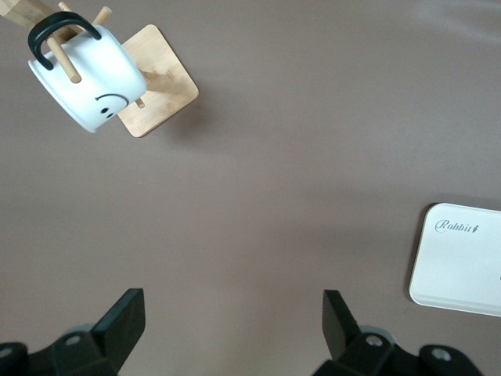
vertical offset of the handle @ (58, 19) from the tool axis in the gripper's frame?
Move 8.4 inches up.

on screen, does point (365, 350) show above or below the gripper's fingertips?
In the image, point (365, 350) is below the gripper's fingertips.

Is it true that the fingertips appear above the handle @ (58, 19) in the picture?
No.

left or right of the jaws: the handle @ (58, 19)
I'd say left.

